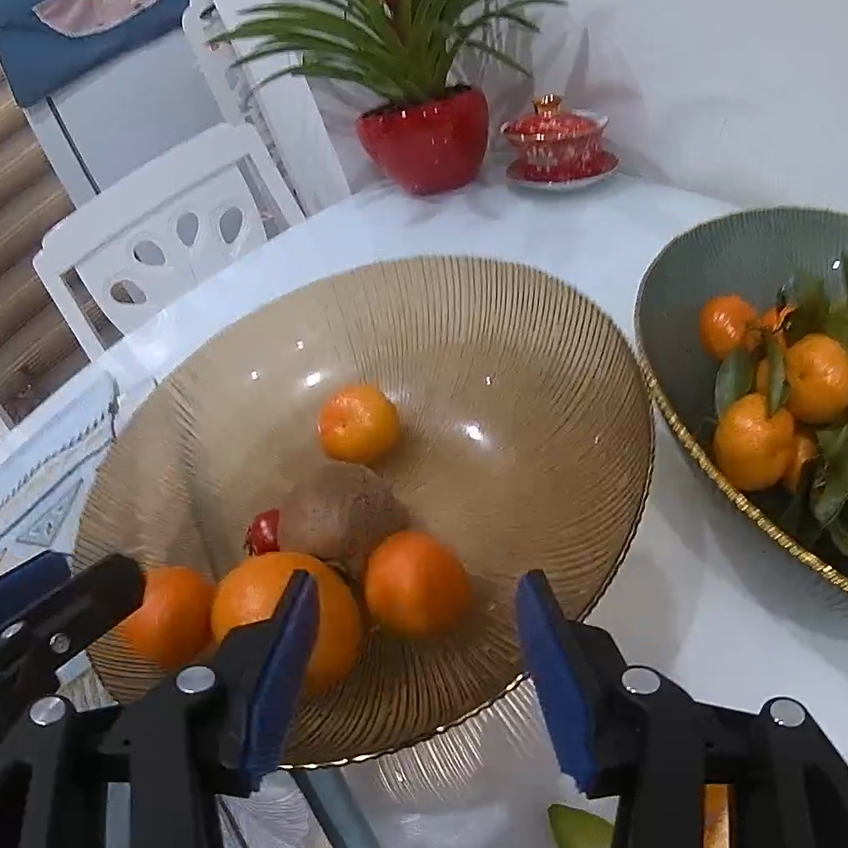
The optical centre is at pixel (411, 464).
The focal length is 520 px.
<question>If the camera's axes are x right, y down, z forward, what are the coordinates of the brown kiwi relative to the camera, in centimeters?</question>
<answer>-3.0, 2.4, 21.4</answer>
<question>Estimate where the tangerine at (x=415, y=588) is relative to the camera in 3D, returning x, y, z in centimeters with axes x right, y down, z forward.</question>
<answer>0.1, 4.8, 18.3</answer>
